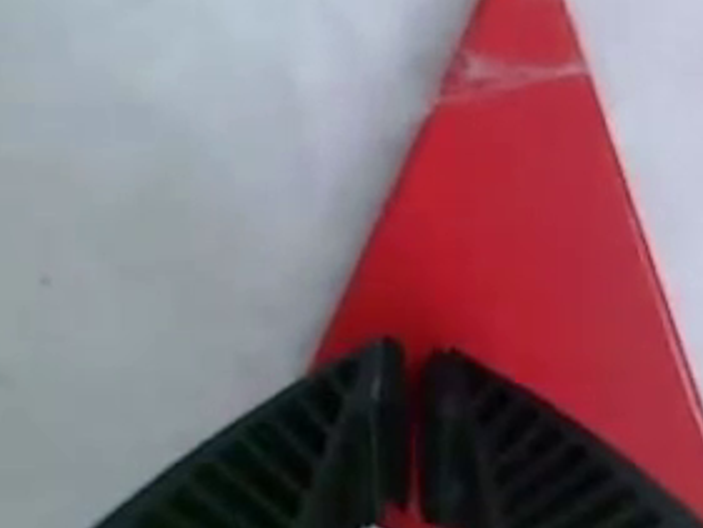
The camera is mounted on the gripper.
Looking at this photo, what's the depth of the red triangle at column 514, row 223? Reply in plain English.
Answer:
4.9 inches.
the depth at the point at column 681, row 91? Reply in plain English.
Answer:
4.7 inches from the camera.
Report the point-to-point distance between the red triangle at column 514, row 223 and the point at column 566, row 341. Reply in plain English.
Answer:
That's roughly 0.6 inches.
What depth does the camera see the point at column 153, row 296 at? Reply in plain English.
Answer:
5.1 inches, roughly.
What distance is there between the point at column 514, row 241 and the point at column 153, row 296? Reply in plain English.
Answer:
Roughly 1.6 inches.
How far into the scene is the point at column 143, row 464, counting from the camera? Reply in plain English.
Answer:
Estimated at 5.3 inches.
